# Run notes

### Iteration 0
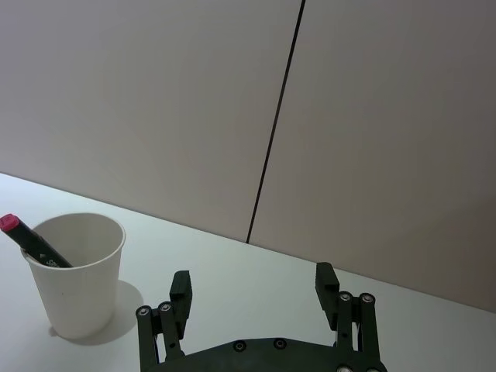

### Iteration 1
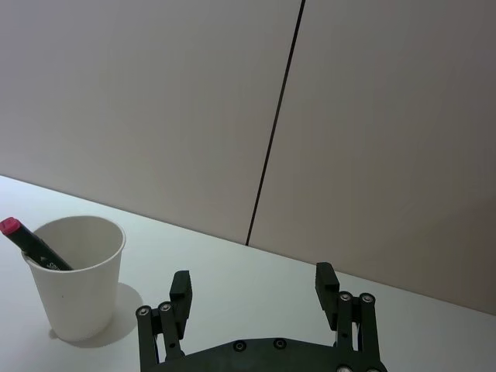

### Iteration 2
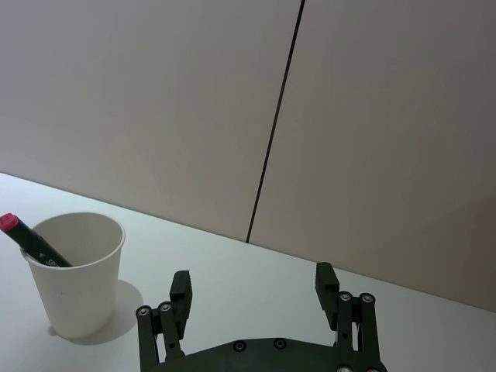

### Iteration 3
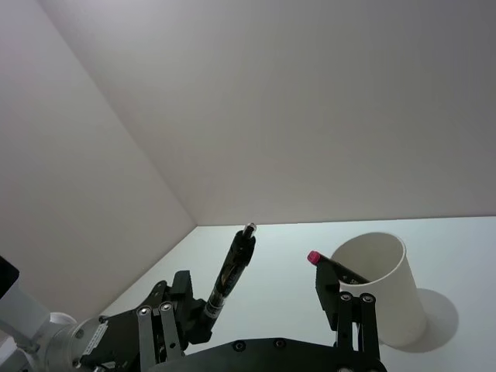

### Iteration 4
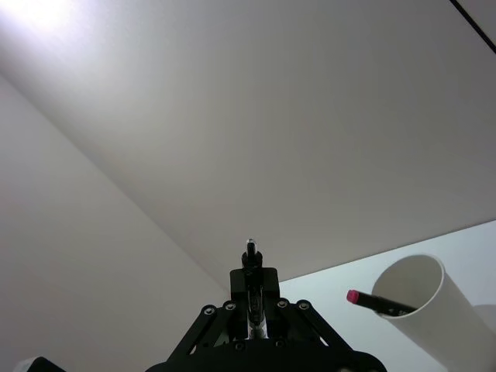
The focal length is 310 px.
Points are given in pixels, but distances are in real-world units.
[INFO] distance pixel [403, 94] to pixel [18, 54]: 96.8 cm.
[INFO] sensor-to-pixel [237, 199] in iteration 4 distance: 73.9 cm.
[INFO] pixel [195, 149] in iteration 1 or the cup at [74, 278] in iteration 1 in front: The cup at [74, 278] in iteration 1.
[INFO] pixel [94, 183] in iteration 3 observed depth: 87.4 cm.
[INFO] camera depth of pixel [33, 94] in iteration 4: 93.6 cm.
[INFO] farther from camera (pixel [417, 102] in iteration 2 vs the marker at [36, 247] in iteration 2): Pixel [417, 102] in iteration 2.
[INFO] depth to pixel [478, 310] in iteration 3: 34.3 cm.
